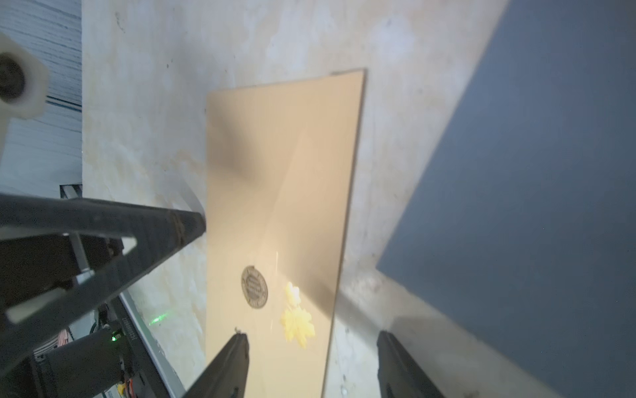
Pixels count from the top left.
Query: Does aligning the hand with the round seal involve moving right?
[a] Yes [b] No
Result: b
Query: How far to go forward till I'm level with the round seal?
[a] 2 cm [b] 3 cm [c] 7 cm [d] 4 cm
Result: d
